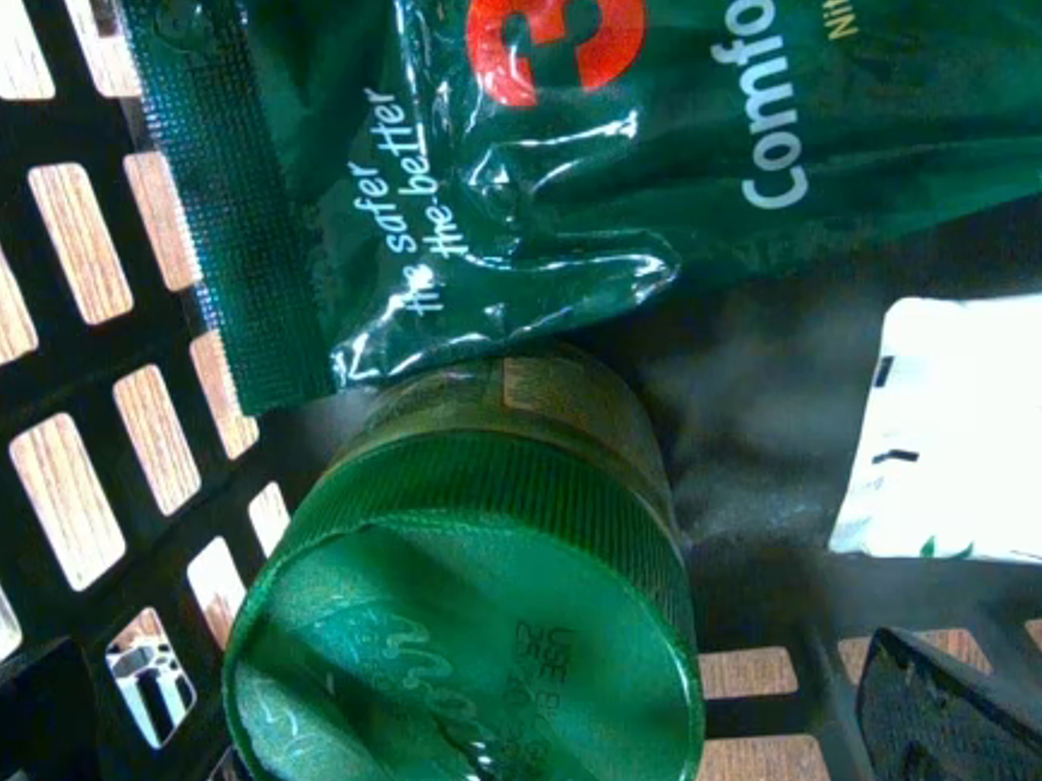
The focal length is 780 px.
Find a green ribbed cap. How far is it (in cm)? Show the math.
Pixel: (464, 690)
Opposite edges: (234, 632), (690, 632)
Apparent size = 690 − 234 = 456 px
True size ≈ 5.9 cm
Distance = focal length × true size / apparent size = 780 × 5.9 / 456 = 10.1 cm
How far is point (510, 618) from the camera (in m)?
0.10
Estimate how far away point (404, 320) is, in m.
0.14
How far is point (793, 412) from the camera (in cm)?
16.6
